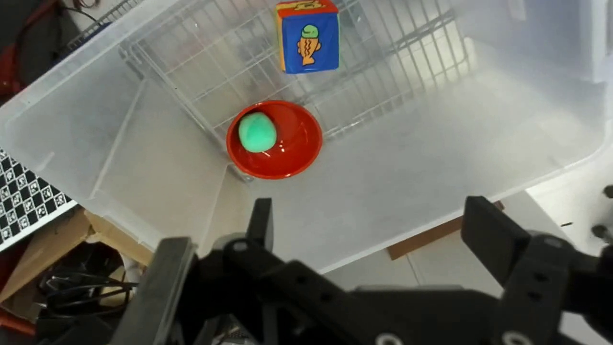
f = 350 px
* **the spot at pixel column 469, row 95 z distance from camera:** 58.0 centimeters
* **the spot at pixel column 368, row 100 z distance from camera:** 61.7 centimeters
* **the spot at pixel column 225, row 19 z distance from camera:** 51.1 centimeters
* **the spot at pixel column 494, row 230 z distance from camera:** 13.6 centimeters
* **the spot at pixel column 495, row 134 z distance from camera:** 48.6 centimeters
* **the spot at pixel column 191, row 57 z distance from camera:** 53.9 centimeters
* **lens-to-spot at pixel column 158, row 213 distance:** 44.5 centimeters
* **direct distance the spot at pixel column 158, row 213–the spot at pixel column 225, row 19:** 29.1 centimeters
